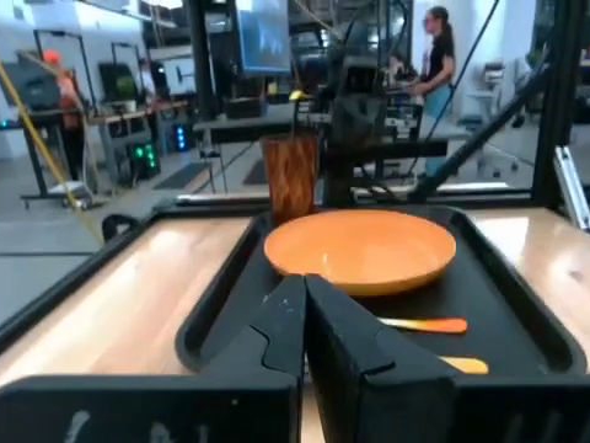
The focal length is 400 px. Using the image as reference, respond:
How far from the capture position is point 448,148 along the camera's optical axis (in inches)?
46.37

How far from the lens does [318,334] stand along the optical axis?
9.0 cm

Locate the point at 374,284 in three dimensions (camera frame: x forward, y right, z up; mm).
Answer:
(444, 87, -70)

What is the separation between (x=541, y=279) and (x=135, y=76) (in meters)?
6.009

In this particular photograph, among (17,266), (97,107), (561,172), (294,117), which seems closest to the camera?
(294,117)

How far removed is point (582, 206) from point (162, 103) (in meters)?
5.721

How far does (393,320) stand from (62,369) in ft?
1.125

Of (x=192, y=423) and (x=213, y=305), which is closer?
(x=192, y=423)

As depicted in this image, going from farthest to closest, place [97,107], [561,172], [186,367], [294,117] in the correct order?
[97,107], [561,172], [294,117], [186,367]

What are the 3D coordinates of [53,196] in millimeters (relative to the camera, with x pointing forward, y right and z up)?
(4761, -3004, 313)

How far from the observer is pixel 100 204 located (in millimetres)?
4550

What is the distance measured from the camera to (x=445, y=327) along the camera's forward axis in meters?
0.409

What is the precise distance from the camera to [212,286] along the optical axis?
483 millimetres

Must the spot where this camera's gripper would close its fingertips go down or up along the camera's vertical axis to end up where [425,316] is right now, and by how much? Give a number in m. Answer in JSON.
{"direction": "down", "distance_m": 0.082}

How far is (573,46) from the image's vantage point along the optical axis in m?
0.664

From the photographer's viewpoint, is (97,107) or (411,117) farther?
(97,107)

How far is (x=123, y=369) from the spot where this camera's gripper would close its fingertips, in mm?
343

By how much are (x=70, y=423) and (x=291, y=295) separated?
5.8 cm

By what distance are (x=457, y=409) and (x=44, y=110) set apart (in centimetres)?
515.3

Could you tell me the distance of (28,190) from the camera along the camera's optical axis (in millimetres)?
5205

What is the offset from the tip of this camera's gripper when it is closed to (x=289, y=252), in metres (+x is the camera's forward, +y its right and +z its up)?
(0.452, -0.012, -0.024)

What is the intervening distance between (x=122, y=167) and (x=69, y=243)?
2.148 m

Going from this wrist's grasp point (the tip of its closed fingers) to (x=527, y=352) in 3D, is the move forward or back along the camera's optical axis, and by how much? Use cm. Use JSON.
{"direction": "forward", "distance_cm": 25.9}

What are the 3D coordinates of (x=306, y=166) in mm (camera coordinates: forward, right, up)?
(635, 18, 86)

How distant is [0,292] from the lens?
2.595 meters

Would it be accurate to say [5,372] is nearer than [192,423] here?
No

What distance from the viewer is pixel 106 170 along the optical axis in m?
5.243
